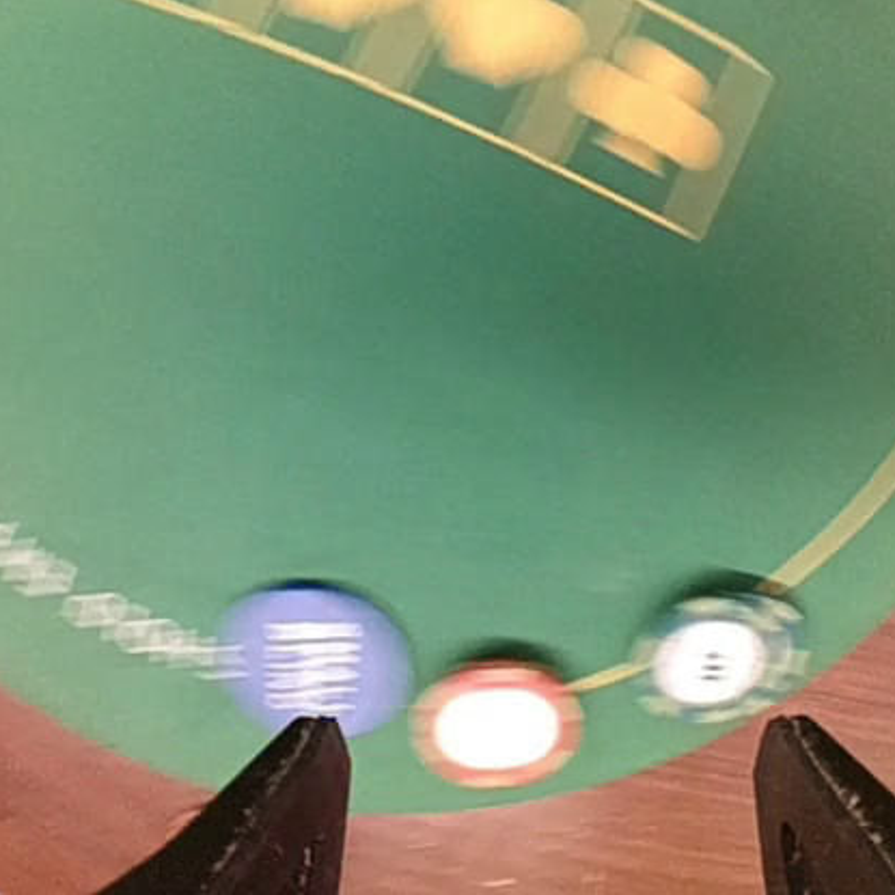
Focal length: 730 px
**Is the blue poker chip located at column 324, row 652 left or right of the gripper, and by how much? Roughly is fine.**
6 cm to the left

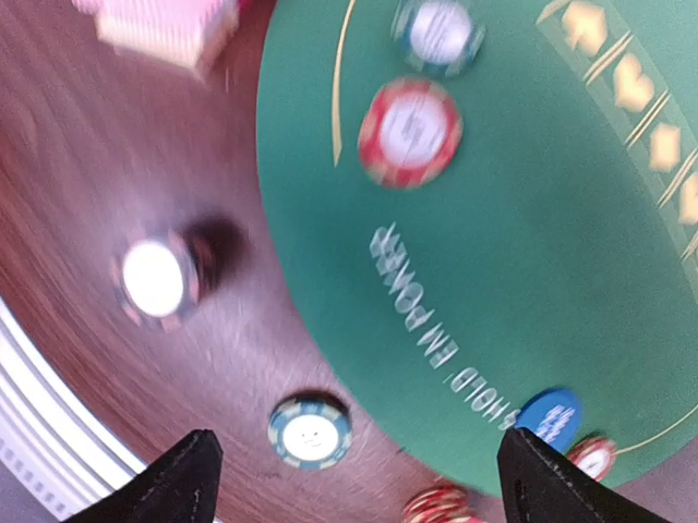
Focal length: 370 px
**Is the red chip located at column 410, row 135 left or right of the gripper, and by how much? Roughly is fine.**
2 cm to the right

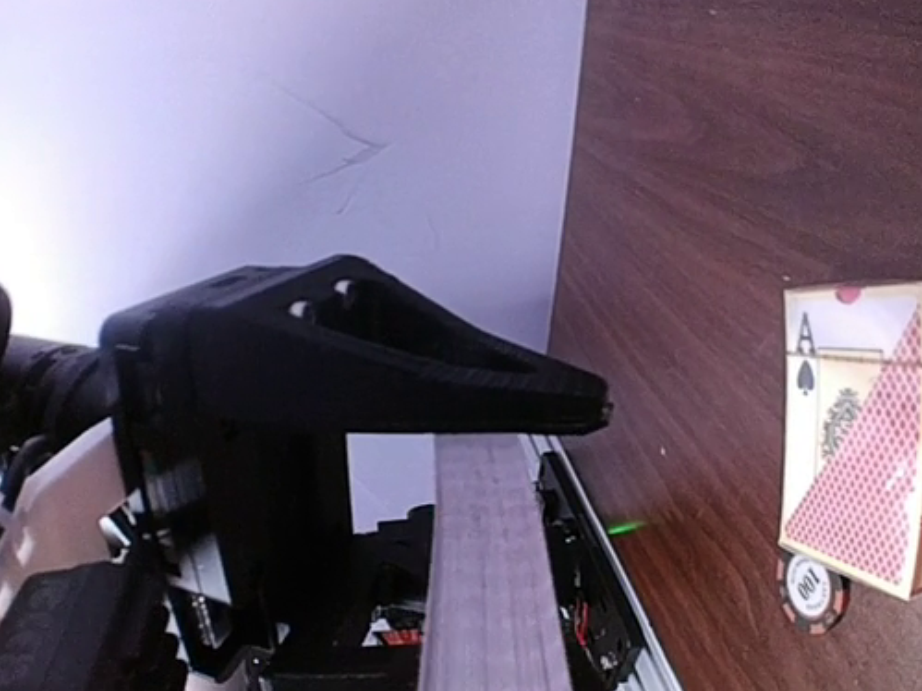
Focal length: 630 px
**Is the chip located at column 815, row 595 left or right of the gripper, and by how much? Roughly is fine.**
12 cm to the right

